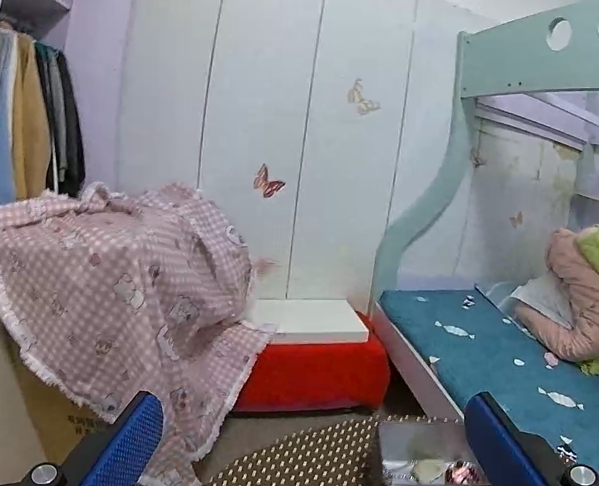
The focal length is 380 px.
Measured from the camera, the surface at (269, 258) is 1.6 m away.
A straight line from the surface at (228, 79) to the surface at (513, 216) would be 1.5 m long.
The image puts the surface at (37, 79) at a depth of 0.9 m.
